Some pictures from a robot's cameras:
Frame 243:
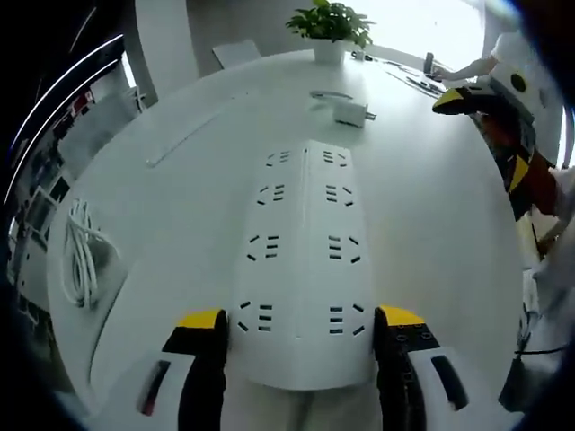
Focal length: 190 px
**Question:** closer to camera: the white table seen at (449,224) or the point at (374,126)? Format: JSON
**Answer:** {"result": "white table seen at (449,224)"}

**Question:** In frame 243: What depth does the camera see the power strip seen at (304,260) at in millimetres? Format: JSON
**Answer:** {"result_mm": 113}

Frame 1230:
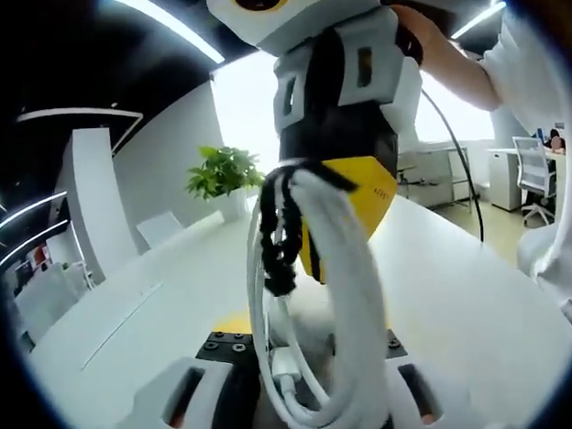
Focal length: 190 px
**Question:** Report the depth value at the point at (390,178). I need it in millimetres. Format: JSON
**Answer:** {"result_mm": 64}

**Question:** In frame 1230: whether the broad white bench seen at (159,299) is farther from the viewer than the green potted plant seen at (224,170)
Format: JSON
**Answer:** {"result": false}

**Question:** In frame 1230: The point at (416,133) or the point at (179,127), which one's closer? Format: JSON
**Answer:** {"result": "point at (416,133)"}

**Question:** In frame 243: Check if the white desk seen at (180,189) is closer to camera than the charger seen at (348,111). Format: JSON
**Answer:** {"result": true}

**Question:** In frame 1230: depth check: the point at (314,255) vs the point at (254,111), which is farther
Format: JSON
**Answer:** {"result": "point at (254,111)"}

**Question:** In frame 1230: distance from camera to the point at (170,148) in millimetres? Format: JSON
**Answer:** {"result_mm": 2343}

